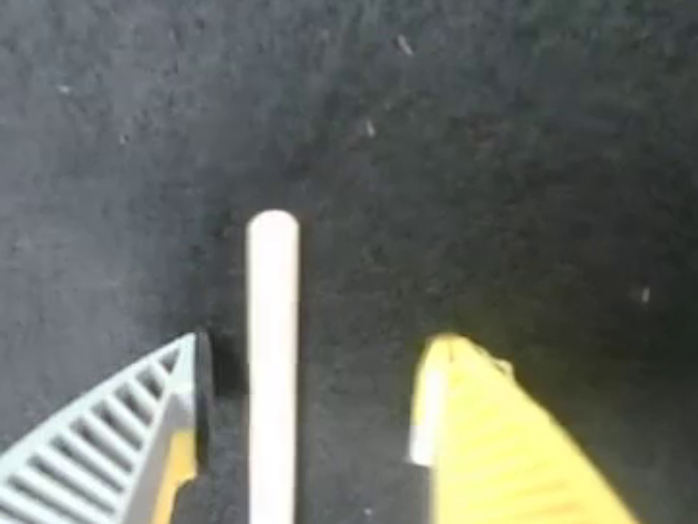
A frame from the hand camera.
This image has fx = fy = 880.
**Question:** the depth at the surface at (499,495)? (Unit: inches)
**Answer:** about 4.0 inches

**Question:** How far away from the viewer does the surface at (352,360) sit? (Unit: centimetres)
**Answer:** about 13.9 centimetres

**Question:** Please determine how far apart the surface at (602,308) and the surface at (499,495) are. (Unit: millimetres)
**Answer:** about 43 millimetres

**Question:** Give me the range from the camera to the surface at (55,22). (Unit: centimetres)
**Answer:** about 11.2 centimetres

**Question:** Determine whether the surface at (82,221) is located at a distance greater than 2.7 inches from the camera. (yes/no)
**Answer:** yes

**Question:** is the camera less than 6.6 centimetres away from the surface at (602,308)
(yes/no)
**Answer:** no

